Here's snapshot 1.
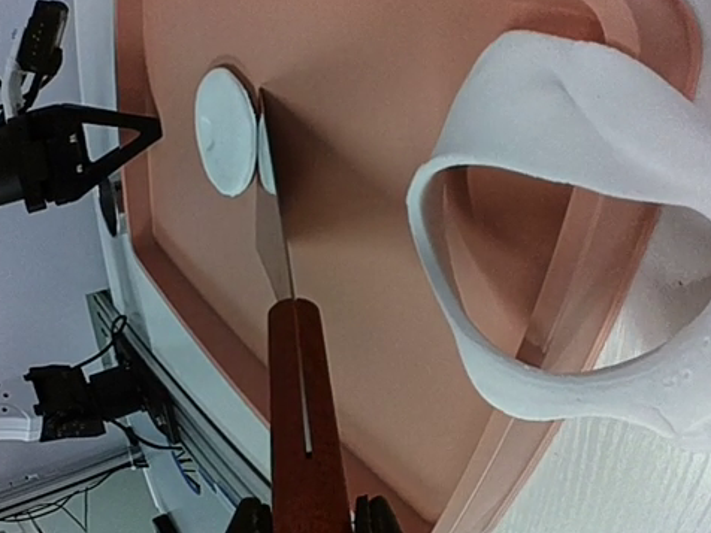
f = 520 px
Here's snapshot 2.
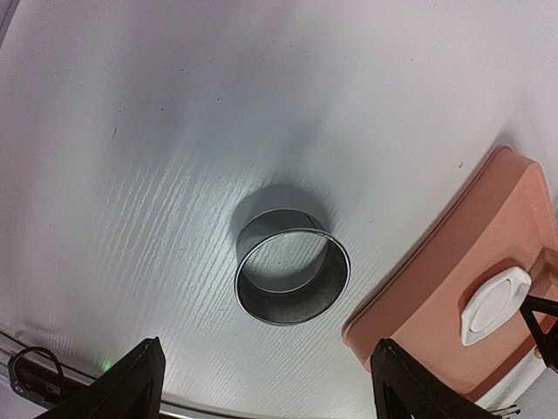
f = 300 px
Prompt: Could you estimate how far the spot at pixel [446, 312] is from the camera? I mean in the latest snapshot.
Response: Roughly 23.7 centimeters.

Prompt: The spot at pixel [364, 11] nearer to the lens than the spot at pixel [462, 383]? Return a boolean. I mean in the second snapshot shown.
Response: True

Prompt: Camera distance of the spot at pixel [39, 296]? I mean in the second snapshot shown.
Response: Roughly 18.9 centimeters.

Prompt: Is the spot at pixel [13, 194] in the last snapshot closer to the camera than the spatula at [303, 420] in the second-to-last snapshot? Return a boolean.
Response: False

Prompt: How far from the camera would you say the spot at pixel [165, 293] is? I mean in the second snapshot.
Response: Roughly 20.2 centimeters.

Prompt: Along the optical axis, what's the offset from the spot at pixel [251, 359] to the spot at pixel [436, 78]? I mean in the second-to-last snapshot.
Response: Roughly -14.7 centimeters.

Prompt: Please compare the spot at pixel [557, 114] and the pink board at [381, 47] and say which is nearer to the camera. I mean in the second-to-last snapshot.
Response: The spot at pixel [557, 114].

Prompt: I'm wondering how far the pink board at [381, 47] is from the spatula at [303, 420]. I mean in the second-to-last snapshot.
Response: Roughly 12.0 centimeters.

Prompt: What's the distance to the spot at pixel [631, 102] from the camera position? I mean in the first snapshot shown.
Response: Roughly 8.2 centimeters.

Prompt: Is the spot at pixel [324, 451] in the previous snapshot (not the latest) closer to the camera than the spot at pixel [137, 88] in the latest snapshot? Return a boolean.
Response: True

